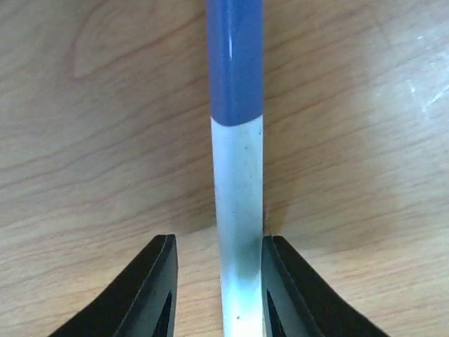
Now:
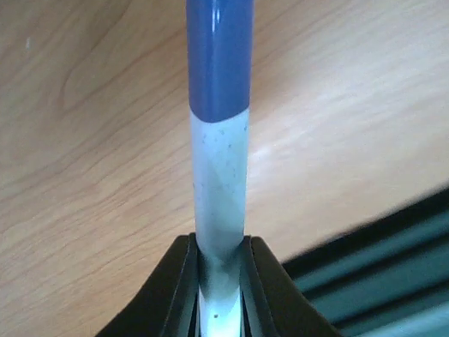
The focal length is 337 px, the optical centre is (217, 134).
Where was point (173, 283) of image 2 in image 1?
on the gripper
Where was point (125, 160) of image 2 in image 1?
[156, 173]
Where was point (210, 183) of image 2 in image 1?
moved
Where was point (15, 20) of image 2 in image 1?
out of view
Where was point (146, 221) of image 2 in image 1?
hidden
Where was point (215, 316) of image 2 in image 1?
moved
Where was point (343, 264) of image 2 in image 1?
out of view
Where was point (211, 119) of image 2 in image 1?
moved
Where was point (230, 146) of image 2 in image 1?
moved
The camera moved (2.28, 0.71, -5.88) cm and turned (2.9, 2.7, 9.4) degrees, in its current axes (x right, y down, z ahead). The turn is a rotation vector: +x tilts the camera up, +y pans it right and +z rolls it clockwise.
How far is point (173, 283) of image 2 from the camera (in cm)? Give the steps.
Same point in image 1: it moves with the camera, so can't triangulate
Estimated depth ≈ 6.4 cm
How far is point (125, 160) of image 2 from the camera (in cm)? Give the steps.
Same point in image 1: (156, 173)
Lens distortion: small
With the camera's turn undone = (156, 173) rotated by (-2.9, -2.7, -9.4) degrees = (148, 202)
Shift in y = 202 − 160 = 42 px
Pixels from centre = 202 − 134 = 68 px
Depth = (focal length × move down − pixels from centre × move ahead) ÷ shift = (337 × 0.71 − 68 × (-5.88)) ÷ 42 = (239.27 − (-399.84)) ÷ 42 = 639.11 ÷ 42 = 15.2 cm
